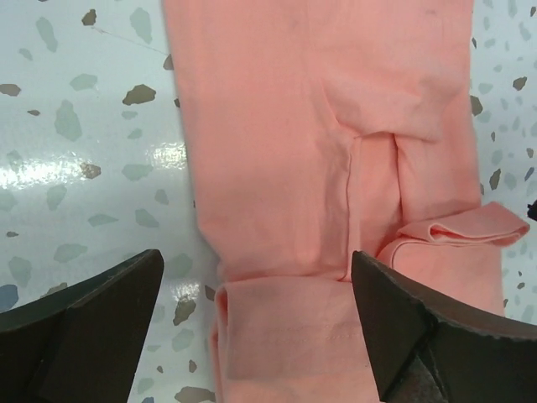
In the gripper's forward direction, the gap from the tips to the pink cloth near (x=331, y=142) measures 10.9 cm.
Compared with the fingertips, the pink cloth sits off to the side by 5.0 cm to the right.
